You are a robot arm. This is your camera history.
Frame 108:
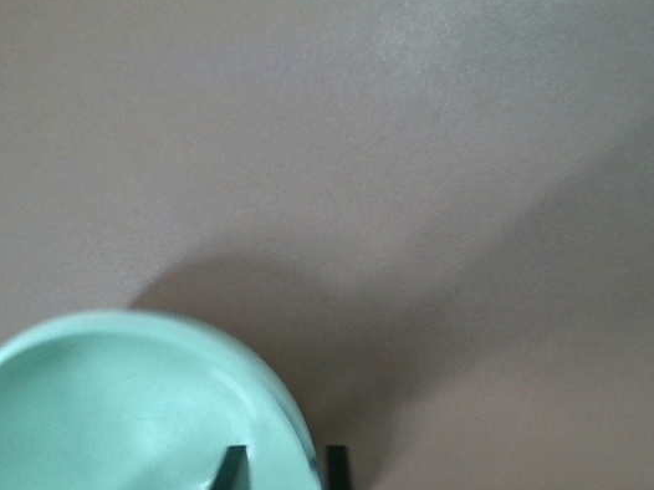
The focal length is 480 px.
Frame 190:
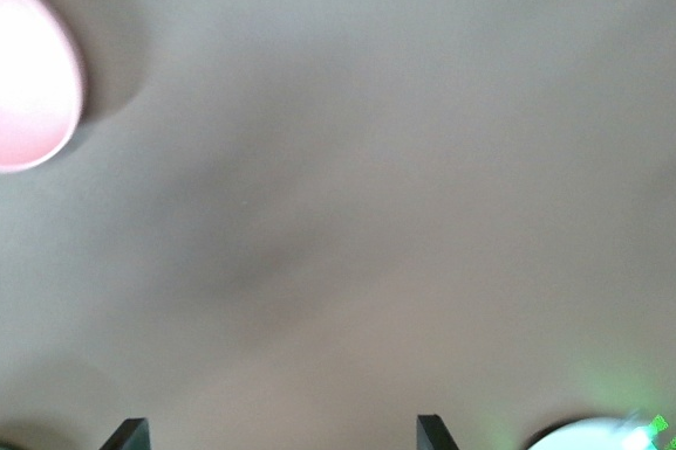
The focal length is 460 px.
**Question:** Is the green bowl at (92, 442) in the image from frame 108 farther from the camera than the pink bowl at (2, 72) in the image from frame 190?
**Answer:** no

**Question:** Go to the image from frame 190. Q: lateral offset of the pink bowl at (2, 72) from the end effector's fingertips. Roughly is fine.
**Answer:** left: 221 millimeters

